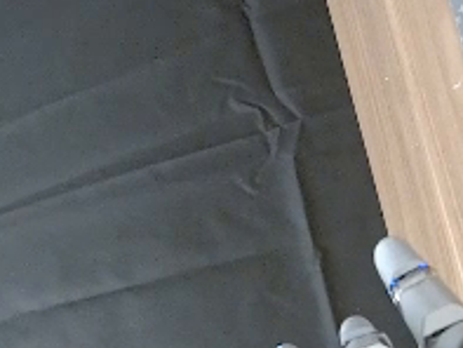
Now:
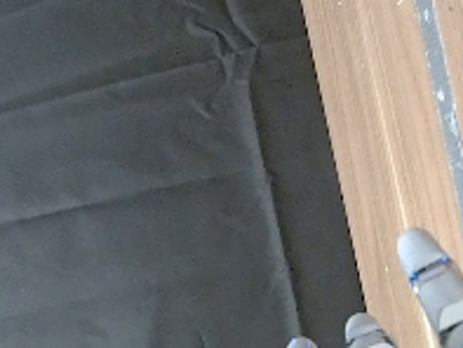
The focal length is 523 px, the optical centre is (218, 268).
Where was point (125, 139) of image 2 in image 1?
[170, 219]
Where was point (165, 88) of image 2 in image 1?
[209, 165]
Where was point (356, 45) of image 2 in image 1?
[407, 122]
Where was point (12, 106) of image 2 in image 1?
[59, 190]
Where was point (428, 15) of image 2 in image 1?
out of view
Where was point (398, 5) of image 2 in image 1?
[454, 88]
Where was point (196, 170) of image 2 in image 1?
[241, 247]
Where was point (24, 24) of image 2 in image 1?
[71, 111]
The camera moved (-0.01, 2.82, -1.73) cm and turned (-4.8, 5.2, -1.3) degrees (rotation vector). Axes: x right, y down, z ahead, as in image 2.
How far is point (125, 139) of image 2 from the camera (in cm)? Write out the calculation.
Match in image 1: (170, 219)
Lens distortion: small, but non-square pixels can throw off triangulation
Depth ≈ 51.5 cm
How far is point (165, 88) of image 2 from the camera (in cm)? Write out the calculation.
Match in image 1: (209, 165)
Lens distortion: small, but non-square pixels can throw off triangulation
Depth ≈ 51.8 cm
